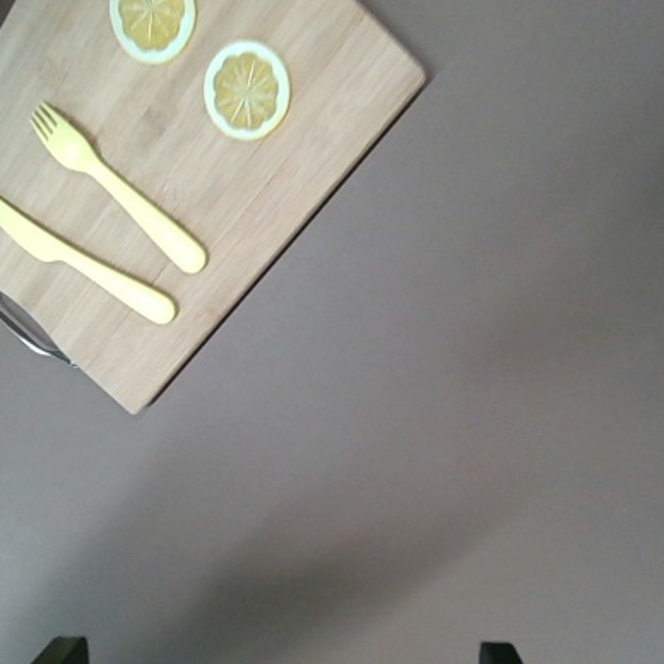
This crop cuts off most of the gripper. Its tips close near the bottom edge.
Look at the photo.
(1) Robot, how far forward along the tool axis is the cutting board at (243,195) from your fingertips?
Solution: 0.318m
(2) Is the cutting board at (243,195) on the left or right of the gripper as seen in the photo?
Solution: Left
